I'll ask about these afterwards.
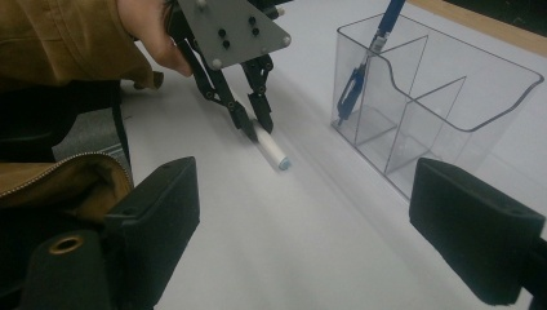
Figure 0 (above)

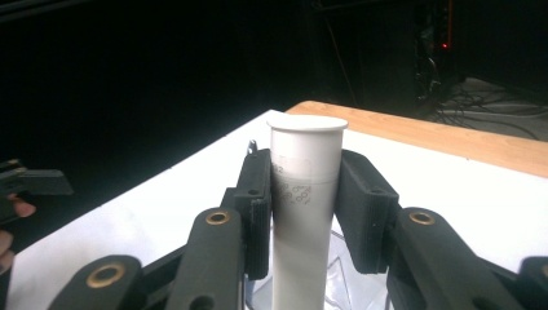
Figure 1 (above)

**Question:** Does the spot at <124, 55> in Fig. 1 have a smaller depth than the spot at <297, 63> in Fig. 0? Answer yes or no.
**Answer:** No.

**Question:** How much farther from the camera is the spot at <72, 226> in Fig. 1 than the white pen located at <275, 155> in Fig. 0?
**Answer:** 0.18 m.

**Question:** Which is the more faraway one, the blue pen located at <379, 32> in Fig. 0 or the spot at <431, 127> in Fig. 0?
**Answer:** The blue pen located at <379, 32> in Fig. 0.

